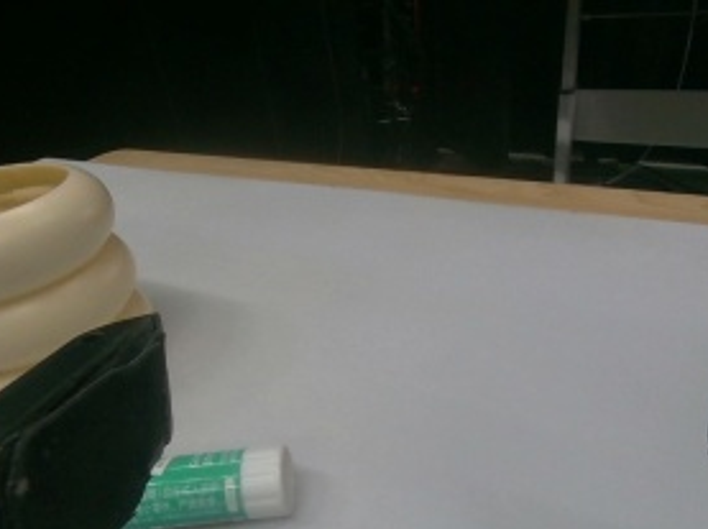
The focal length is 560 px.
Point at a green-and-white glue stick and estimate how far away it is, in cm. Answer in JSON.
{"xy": [231, 484], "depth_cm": 19.3}
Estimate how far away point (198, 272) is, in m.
0.371
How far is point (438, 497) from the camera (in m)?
0.206
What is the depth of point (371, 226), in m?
0.406
